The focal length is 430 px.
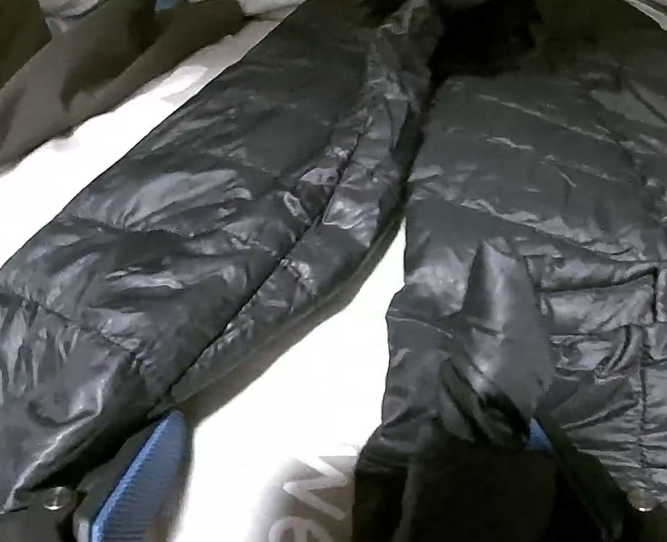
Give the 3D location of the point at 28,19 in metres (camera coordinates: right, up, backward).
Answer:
(-0.283, 0.238, -0.269)

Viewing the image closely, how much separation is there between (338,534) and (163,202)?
0.127 m

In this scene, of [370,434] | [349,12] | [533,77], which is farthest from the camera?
[349,12]

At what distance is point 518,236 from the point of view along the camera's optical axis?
0.129m

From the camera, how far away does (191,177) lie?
159mm

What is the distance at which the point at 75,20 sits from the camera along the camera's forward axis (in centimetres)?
35.0

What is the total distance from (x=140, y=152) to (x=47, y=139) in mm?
160

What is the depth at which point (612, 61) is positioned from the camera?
0.210m

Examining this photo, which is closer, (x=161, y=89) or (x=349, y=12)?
(x=349, y=12)

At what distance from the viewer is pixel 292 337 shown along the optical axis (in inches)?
5.22

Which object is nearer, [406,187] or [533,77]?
[406,187]

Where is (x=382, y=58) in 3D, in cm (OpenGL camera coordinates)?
(2.0, 8.9, -16.2)

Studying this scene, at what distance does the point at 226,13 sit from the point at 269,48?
0.204 metres

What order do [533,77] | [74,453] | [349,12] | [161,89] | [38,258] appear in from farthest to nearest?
1. [161,89]
2. [349,12]
3. [533,77]
4. [38,258]
5. [74,453]

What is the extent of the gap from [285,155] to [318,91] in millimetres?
55

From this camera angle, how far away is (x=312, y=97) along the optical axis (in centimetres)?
19.3

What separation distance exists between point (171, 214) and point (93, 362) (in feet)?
0.211

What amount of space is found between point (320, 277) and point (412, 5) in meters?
0.135

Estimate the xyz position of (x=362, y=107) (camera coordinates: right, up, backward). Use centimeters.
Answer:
(1.1, 6.5, -16.2)

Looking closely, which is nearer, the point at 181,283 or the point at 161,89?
the point at 181,283

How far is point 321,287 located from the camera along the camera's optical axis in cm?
12.7

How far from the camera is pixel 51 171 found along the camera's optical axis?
0.762 ft

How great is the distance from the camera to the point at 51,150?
0.821 feet
